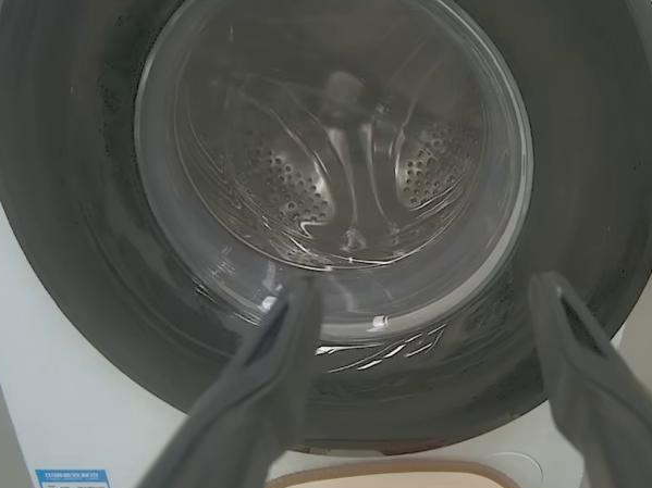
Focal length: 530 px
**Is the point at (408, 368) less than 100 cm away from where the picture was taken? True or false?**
True

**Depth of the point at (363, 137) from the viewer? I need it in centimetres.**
46.4 cm

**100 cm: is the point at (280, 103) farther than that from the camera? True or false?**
False

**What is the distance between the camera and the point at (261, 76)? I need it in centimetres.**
44.9 cm

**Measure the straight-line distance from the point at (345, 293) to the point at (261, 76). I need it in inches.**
8.2 in

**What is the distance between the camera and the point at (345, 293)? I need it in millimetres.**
518 mm

